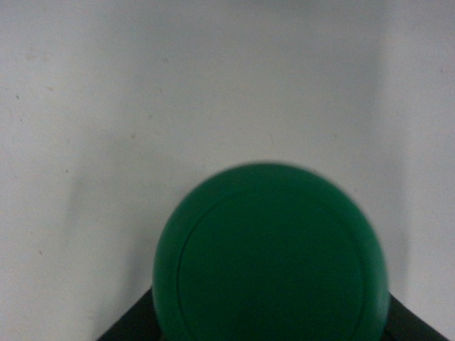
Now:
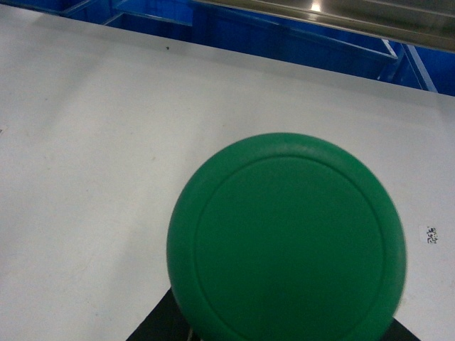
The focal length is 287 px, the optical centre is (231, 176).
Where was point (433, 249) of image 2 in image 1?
out of view
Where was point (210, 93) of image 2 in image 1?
[107, 23]
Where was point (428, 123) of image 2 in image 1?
out of view
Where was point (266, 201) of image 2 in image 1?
moved
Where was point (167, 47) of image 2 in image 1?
out of view
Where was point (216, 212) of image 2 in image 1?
moved
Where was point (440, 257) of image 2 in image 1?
out of view
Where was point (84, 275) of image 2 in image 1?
out of view
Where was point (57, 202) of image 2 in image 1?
out of view
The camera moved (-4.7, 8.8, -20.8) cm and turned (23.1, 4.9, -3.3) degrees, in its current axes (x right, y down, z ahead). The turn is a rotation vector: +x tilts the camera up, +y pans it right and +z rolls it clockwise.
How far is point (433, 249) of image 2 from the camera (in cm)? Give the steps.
In image 1: out of view, so can't triangulate
Estimated depth ≈ 27.5 cm
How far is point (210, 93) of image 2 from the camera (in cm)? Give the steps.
In image 1: (107, 23)
Lens distortion: small
With the camera's turn undone = (107, 23) rotated by (-23.1, -4.9, 3.3) degrees = (99, 141)
Shift in x = 99 − 210 = -111 px
Pixels from centre = 99 − 231 = -132 px
Depth = (focal length × move right − pixels from centre × move ahead) / shift = (287 × (-4.7) − (-132) × (-20.8)) / (-111) = (-1348.9 − 2745.6) / (-111) = -4094.5 / (-111) = 36.9 cm
